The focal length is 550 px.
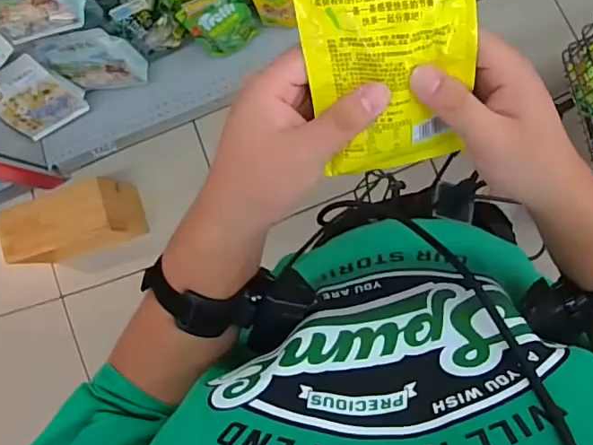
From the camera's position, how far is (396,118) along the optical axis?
0.308 m

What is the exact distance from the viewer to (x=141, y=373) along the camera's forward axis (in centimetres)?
39.0

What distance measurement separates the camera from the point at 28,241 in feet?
4.394

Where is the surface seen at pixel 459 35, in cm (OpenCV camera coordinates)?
(9.2, -9.9, 28.2)

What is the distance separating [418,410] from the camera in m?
0.283

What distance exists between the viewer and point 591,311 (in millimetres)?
341

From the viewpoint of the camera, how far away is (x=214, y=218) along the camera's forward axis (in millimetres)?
327

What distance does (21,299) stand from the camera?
1633 millimetres

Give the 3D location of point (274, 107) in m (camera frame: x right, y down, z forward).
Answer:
(-0.012, -0.064, 0.303)

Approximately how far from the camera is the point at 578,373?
27.9 centimetres

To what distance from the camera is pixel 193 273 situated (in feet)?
1.154

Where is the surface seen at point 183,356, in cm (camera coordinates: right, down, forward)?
(-7.9, 9.9, 38.8)
